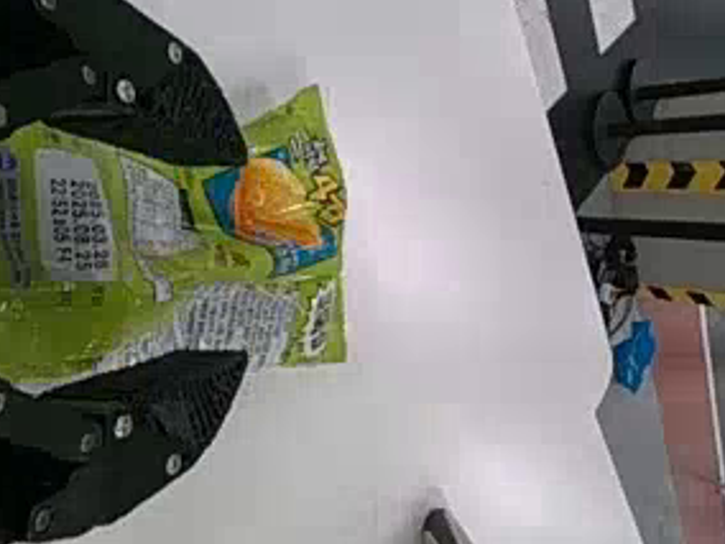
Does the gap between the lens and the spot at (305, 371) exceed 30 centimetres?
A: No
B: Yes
B: Yes
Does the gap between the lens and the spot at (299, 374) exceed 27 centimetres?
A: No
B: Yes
B: Yes
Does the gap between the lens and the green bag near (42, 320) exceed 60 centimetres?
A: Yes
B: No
B: No
